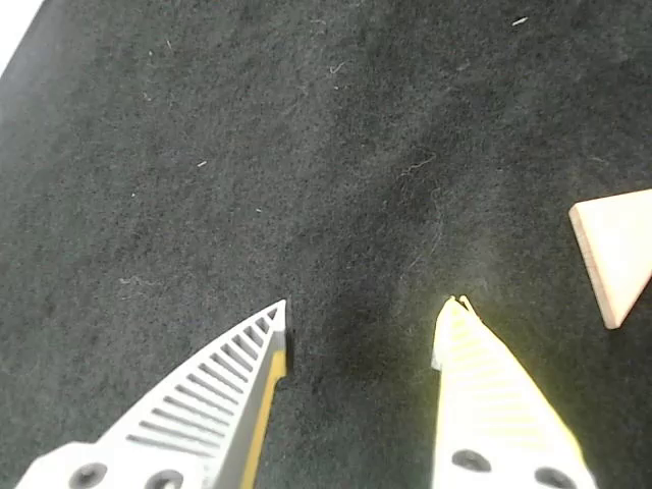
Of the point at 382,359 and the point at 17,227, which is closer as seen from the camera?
the point at 382,359

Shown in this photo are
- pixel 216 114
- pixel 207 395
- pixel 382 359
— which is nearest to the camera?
pixel 207 395

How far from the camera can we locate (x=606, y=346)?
0.416ft

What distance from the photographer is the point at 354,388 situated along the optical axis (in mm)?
137

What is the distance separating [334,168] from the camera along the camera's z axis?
0.148 meters

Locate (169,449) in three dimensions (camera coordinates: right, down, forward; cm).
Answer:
(-2.4, 3.5, 7.8)

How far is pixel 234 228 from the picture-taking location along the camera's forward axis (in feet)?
0.491

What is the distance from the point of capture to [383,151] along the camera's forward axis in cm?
14.6

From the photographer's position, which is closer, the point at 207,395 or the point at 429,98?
the point at 207,395

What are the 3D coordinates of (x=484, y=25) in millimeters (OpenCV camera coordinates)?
(54, -68, 149)

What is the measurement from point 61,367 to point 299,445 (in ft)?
0.265

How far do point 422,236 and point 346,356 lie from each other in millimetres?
42

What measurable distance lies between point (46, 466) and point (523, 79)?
153 millimetres

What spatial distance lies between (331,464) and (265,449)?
0.066 ft

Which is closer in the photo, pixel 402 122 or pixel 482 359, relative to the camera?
pixel 482 359

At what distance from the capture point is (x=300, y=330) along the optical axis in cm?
14.1

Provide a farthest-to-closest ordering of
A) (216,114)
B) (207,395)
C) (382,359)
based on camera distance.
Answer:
(216,114) > (382,359) > (207,395)

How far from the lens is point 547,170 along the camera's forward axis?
138mm

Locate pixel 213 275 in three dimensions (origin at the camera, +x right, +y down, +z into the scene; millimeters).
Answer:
(-33, 12, 148)

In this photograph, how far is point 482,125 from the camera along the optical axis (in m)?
0.143

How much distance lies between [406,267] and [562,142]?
0.060 m

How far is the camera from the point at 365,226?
143mm

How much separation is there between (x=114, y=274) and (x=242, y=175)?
0.053 m
